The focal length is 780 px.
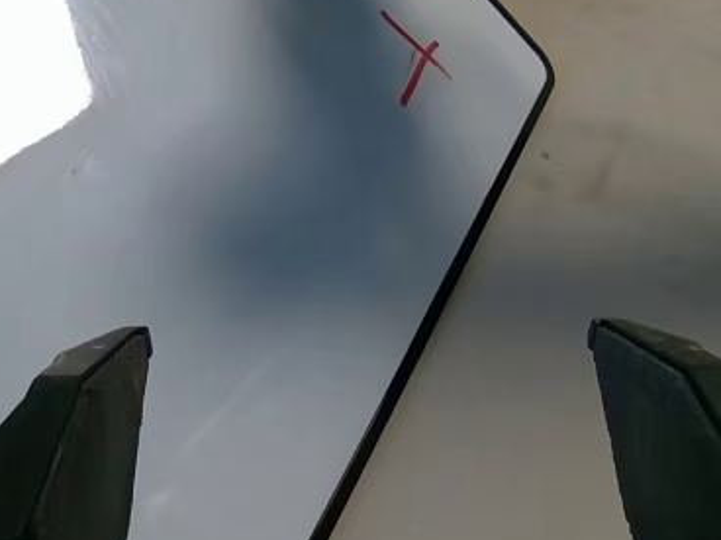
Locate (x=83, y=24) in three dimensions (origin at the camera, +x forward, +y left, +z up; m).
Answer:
(0.230, 0.082, 0.073)

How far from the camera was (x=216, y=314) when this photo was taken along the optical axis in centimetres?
21.9

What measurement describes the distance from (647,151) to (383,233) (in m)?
0.134

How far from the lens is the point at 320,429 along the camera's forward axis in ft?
0.729

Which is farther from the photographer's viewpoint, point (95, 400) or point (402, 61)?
point (402, 61)

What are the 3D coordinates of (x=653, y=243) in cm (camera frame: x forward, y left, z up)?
(29.2, -10.7, 0.9)

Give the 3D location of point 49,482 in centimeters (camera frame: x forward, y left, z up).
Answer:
(8.0, 3.3, -2.3)

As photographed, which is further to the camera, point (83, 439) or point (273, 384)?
point (273, 384)

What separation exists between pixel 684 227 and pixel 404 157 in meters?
0.108

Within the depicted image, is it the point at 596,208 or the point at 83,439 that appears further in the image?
the point at 596,208

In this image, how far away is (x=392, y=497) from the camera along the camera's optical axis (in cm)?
21.8

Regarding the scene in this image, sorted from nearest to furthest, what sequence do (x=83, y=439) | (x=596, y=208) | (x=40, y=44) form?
(x=83, y=439) < (x=40, y=44) < (x=596, y=208)

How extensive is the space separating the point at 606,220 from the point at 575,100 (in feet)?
0.270

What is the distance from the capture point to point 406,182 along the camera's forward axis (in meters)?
0.283

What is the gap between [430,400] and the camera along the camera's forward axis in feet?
0.793

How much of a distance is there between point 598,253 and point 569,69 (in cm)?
12.8

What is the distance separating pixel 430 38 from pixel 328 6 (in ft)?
0.162

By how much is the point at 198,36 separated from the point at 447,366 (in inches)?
5.28

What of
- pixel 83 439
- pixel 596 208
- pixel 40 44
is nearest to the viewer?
pixel 83 439

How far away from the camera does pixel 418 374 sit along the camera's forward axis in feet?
0.819

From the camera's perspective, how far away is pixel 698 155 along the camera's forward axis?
32.9cm

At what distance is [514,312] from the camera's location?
0.880 feet

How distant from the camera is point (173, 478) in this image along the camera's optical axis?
0.632 feet
